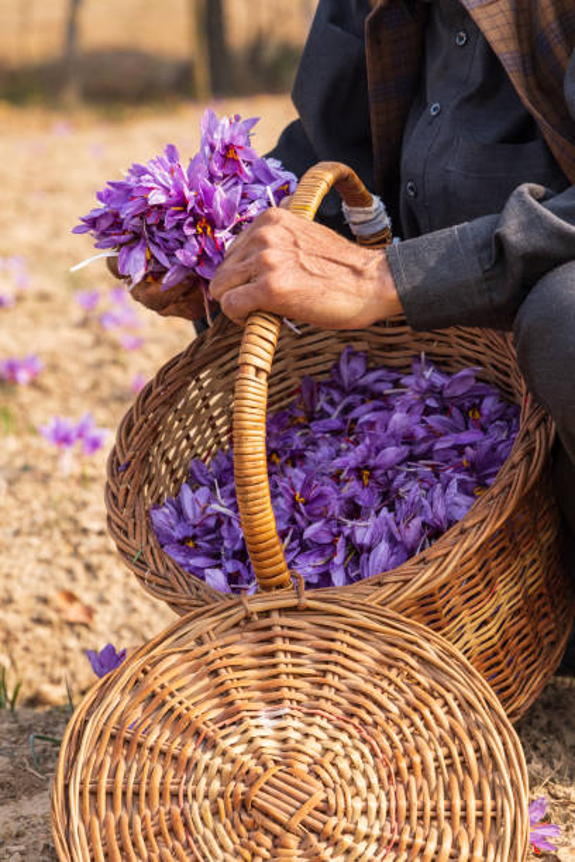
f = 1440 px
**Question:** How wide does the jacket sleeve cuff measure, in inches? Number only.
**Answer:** 2.9

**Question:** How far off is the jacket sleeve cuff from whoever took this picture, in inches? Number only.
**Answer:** 41.5

